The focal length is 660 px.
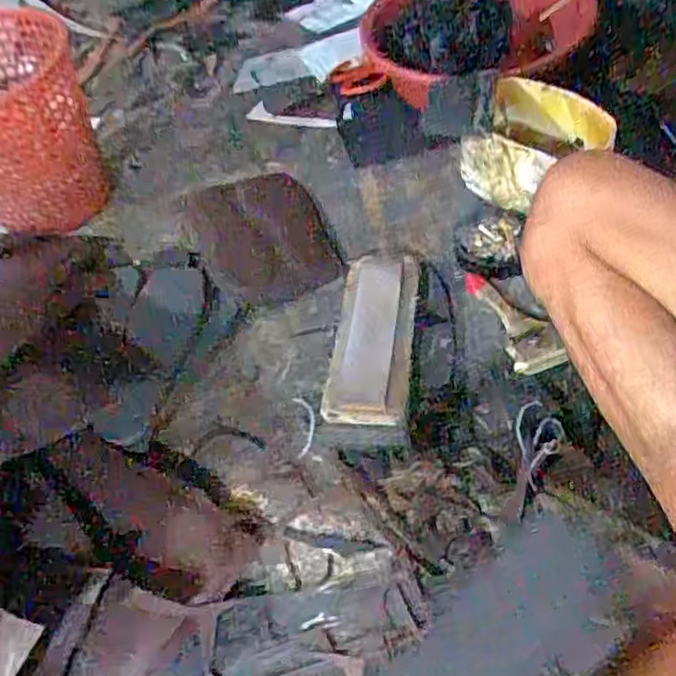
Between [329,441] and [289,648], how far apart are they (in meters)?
0.202

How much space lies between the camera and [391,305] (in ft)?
2.577

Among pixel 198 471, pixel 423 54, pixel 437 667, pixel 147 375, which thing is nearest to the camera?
pixel 437 667

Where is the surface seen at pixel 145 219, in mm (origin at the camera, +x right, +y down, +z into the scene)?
(-288, -178, 1019)

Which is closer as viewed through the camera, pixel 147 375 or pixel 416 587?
pixel 416 587

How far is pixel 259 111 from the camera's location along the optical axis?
3.547ft

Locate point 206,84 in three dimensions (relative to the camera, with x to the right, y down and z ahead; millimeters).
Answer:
(-224, -435, 1158)

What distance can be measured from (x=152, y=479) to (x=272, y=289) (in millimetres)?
279

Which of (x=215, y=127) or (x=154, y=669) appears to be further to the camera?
(x=215, y=127)

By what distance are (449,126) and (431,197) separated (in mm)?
98

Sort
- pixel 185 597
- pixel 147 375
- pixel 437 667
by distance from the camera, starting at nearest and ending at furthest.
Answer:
pixel 437 667, pixel 185 597, pixel 147 375

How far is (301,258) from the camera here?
0.875 metres

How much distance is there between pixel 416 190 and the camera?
91.4cm

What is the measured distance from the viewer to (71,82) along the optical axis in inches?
38.09

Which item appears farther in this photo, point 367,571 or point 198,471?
point 198,471

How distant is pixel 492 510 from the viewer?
636mm

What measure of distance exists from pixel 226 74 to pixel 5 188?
1.773ft

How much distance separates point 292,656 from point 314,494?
15.5 centimetres

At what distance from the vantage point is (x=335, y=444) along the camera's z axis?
0.696 m

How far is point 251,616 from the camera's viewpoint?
2.001 feet

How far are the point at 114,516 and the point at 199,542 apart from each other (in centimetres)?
8.7

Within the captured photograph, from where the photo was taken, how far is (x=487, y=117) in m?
0.869

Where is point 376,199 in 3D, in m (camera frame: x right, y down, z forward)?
(0.054, -0.190, 0.908)
